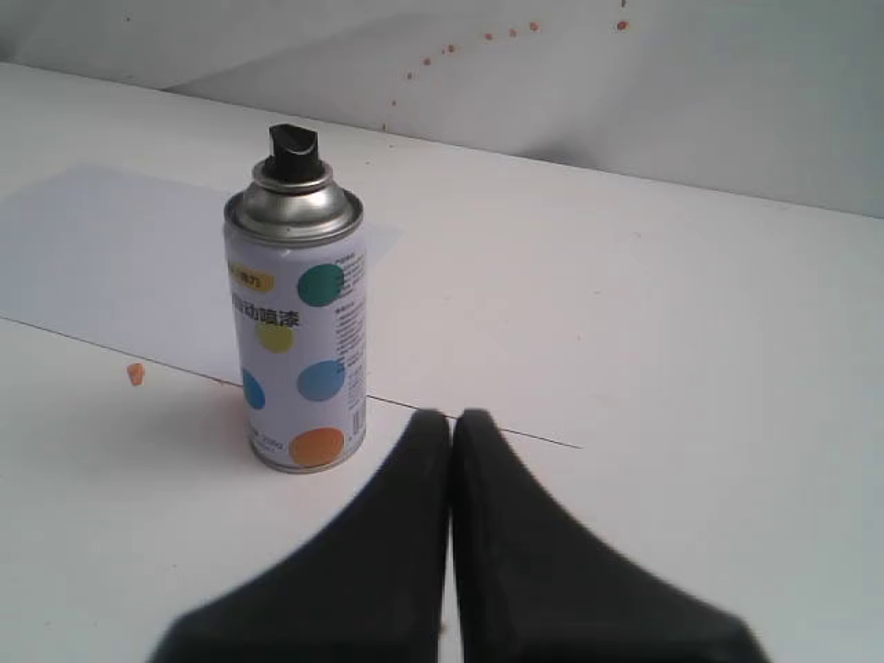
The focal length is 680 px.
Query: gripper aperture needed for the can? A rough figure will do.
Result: Around 6 cm.
